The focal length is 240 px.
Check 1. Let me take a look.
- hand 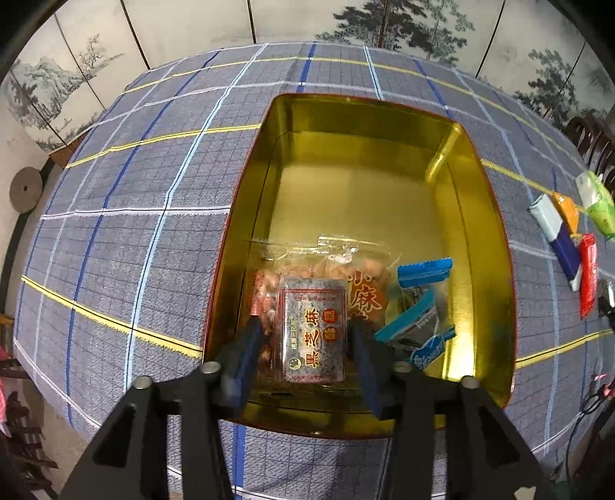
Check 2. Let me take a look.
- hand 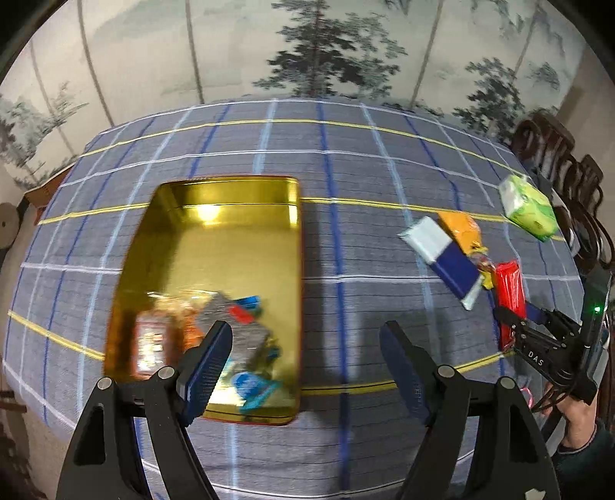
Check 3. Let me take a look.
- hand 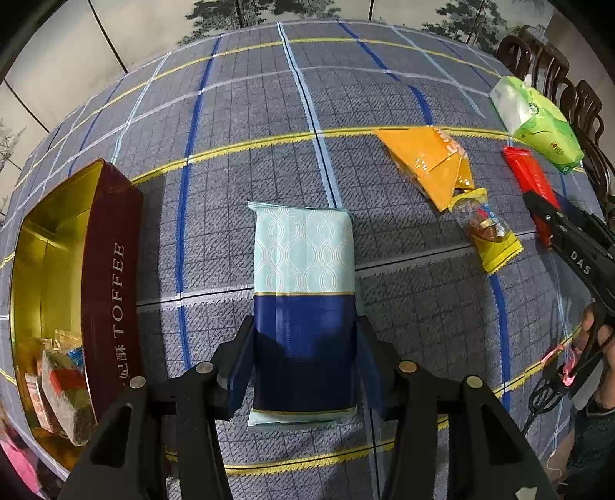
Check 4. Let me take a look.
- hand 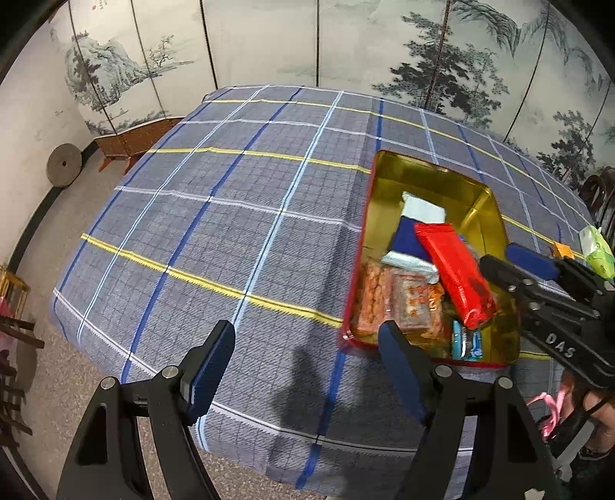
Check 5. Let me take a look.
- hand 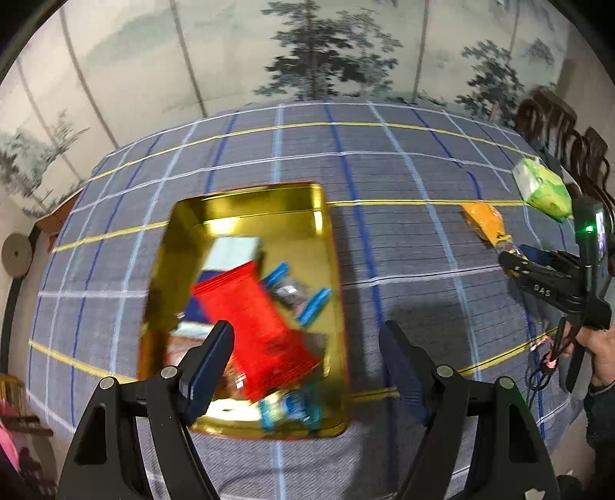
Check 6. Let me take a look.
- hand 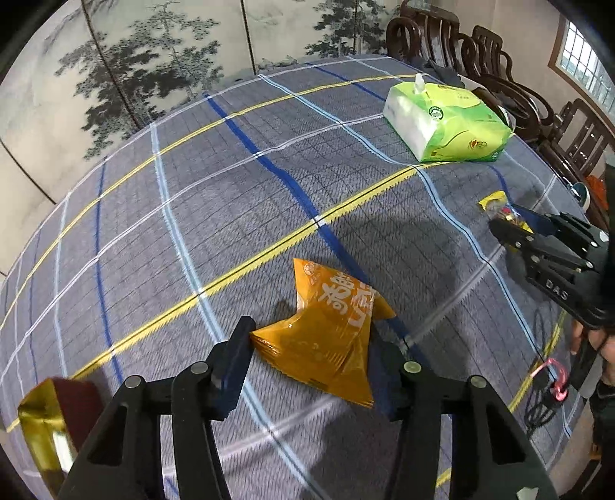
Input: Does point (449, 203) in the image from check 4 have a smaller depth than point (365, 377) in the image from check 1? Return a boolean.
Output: false
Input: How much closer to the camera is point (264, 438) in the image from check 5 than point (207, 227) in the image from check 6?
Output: 5.5 cm
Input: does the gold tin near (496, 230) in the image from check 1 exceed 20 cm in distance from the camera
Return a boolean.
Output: false
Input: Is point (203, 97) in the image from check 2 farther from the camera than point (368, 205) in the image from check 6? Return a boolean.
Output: true
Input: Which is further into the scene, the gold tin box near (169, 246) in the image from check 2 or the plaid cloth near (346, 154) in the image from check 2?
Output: the plaid cloth
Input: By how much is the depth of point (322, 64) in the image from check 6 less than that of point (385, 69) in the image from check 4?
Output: 34.8 cm
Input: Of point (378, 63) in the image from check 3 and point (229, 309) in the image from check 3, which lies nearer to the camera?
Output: point (229, 309) in the image from check 3
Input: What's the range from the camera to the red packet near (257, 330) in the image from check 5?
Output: 17.0 cm
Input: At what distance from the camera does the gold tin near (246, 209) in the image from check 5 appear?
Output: 27.0 cm
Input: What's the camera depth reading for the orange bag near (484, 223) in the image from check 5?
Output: 23.2 cm
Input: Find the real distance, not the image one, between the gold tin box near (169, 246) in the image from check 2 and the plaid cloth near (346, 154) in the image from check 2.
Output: 29.3 cm
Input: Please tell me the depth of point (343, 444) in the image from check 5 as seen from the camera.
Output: 15.8 cm
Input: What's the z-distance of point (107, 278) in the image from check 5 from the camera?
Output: 25.4 cm
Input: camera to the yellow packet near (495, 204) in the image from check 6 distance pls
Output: 16.6 cm
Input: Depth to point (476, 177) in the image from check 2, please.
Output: 36.6 cm
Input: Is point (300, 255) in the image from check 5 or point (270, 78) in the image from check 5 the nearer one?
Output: point (300, 255) in the image from check 5
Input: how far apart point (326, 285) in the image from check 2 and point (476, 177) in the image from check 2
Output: 39.8 cm
